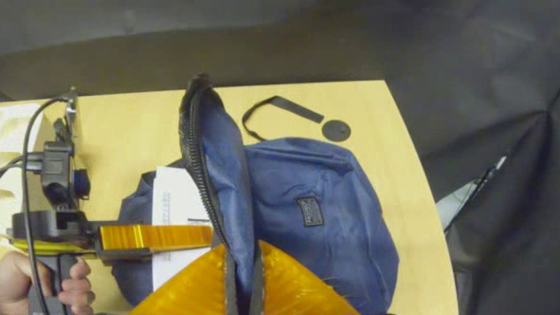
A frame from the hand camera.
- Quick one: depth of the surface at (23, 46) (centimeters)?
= 52.0
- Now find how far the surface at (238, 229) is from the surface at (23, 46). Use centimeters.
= 79.0
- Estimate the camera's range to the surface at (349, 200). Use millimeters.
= 455
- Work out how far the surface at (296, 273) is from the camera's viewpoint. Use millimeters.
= 118
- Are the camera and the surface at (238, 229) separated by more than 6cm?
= Yes
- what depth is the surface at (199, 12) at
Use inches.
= 19.5
